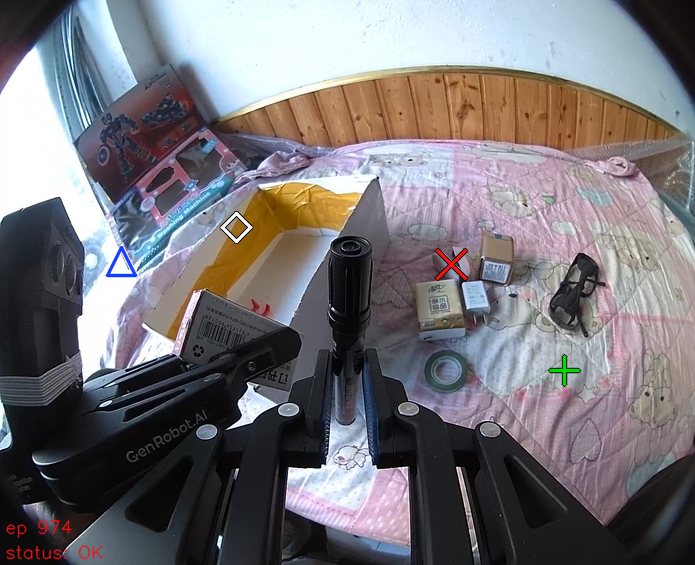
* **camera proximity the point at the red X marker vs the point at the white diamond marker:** the point at the red X marker
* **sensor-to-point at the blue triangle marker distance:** 62.5 cm
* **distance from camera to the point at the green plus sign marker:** 21.9 cm
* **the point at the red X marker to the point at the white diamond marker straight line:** 34.3 cm
